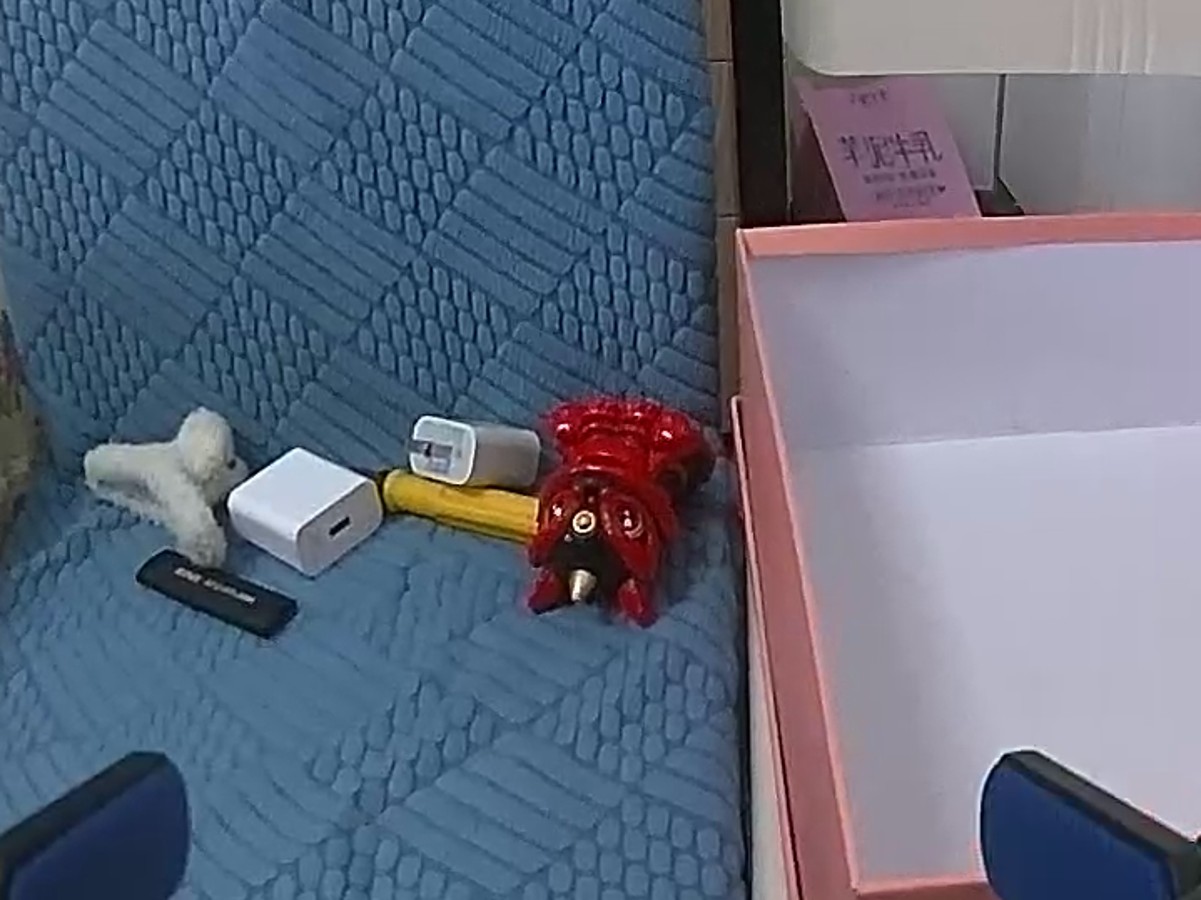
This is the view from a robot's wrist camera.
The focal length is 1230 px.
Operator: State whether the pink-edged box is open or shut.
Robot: Open.
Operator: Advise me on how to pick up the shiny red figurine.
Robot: Grip it gently around its body, since its glossy surface may be slippery.
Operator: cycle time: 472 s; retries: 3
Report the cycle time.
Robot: The cycle time is 472 s.
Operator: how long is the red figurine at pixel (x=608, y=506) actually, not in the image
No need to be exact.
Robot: 9 cm
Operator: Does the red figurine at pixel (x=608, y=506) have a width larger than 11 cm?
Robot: no
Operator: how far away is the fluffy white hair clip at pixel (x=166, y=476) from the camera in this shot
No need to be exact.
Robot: 55 cm
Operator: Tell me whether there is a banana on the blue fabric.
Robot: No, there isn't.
